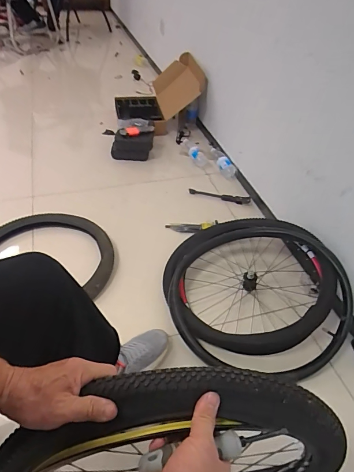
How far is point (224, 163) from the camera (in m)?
1.615
